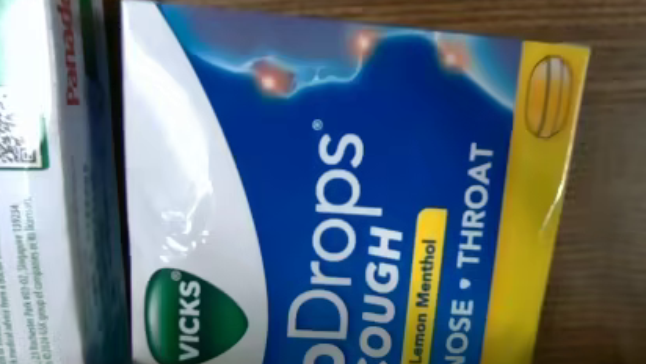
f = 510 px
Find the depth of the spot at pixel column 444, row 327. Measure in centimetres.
About 9.6 cm
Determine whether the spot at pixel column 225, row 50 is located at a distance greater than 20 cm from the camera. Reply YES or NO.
NO
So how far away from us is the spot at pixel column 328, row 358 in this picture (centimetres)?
About 9.6 cm
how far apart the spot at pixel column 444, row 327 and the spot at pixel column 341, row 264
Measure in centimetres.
About 2.4 cm
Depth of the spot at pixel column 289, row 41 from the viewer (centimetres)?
About 9.0 cm
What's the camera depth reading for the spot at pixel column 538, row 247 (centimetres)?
About 9.5 cm
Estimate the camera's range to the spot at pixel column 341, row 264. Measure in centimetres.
About 9.4 cm
